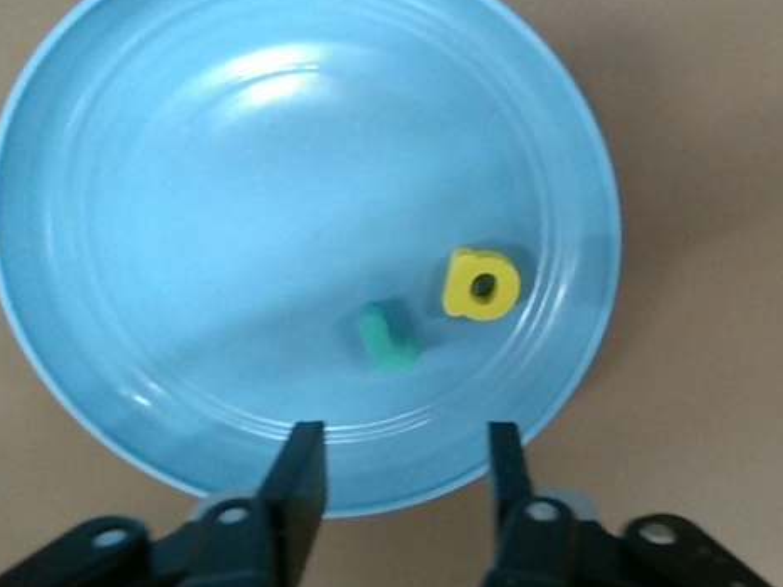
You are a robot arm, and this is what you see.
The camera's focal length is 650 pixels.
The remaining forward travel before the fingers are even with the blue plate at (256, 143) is 56 millimetres.
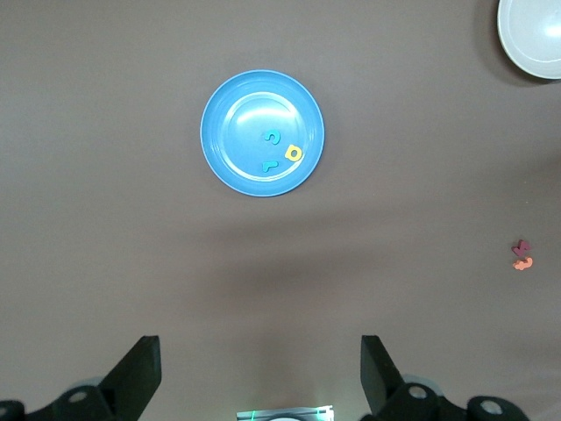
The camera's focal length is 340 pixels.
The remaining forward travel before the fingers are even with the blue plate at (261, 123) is 407 millimetres.
